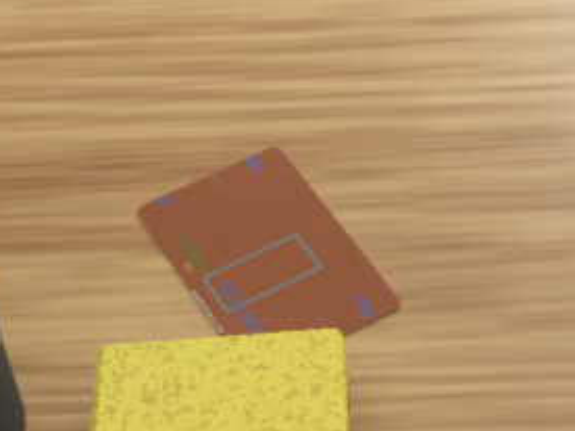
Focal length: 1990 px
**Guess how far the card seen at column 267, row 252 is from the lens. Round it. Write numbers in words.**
sixty-five centimetres

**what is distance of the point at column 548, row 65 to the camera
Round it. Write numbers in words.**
seventy centimetres

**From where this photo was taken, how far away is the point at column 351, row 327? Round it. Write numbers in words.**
sixty-three centimetres

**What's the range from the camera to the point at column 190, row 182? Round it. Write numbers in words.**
sixty-eight centimetres

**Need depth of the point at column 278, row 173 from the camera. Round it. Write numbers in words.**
sixty-eight centimetres

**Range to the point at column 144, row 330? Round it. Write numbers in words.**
sixty-four centimetres

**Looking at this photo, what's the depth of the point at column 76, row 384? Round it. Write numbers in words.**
sixty-two centimetres

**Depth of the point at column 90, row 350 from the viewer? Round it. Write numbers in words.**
sixty-three centimetres

